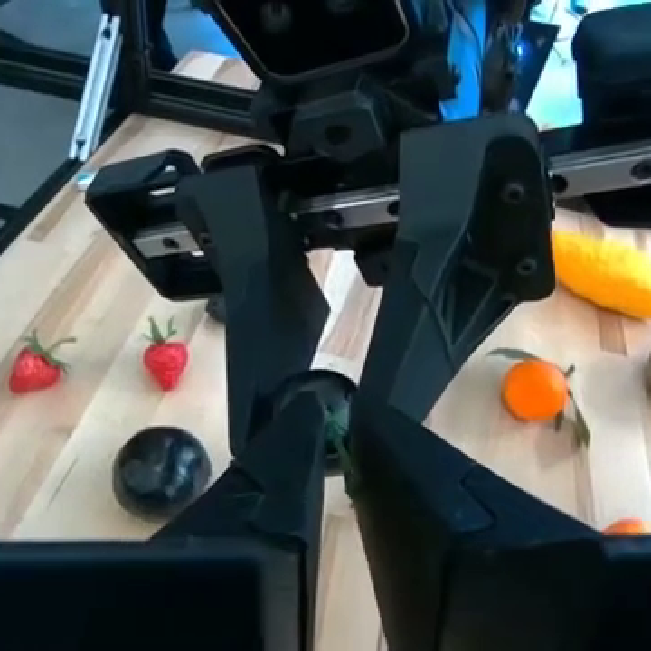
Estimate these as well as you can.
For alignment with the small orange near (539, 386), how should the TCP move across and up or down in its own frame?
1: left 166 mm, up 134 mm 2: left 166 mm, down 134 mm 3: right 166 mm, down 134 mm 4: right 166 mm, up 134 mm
3
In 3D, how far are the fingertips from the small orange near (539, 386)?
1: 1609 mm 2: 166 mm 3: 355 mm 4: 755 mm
3
